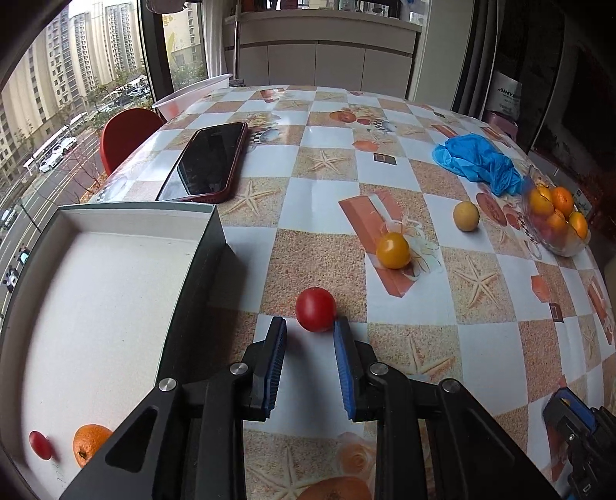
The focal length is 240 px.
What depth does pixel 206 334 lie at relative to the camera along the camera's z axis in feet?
0.41

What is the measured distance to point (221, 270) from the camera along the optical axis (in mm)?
150

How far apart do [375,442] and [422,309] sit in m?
0.09

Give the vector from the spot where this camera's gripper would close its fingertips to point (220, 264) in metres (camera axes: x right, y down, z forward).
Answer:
(-0.061, -0.034, 0.023)

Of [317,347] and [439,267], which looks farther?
[439,267]

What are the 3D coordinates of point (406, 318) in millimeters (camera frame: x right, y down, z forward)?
(58, 34, 134)

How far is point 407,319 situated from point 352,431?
0.07 metres

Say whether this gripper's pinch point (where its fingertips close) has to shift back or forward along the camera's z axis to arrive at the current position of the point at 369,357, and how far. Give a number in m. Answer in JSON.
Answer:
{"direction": "back", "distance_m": 0.041}

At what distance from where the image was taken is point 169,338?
90mm

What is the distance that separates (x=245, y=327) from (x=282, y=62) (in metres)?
1.54

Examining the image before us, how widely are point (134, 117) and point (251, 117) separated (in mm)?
685

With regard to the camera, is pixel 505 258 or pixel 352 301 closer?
pixel 352 301

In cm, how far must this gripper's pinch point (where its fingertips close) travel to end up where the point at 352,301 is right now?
3.0

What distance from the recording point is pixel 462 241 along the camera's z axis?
17.2cm

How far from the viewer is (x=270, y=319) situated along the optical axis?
133 millimetres

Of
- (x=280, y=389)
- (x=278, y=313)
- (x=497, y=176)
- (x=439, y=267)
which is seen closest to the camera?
(x=280, y=389)

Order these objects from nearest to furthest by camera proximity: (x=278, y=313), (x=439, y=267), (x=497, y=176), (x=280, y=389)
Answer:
(x=280, y=389), (x=278, y=313), (x=439, y=267), (x=497, y=176)

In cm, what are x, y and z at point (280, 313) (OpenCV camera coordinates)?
(-1.7, 2.9, 13.5)

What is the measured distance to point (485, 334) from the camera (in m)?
0.13

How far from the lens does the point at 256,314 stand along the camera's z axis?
13.4 cm

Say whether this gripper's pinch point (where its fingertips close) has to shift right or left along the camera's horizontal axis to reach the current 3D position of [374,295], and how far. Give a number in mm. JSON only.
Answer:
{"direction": "right", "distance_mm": 40}

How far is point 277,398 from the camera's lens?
107mm

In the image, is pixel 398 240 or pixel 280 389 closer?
pixel 280 389

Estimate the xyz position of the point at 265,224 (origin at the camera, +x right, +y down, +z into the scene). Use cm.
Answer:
(-3.4, -2.9, 17.4)

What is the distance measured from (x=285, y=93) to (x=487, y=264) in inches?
17.76

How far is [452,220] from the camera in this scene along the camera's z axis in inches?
7.31

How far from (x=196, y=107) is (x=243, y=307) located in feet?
1.42
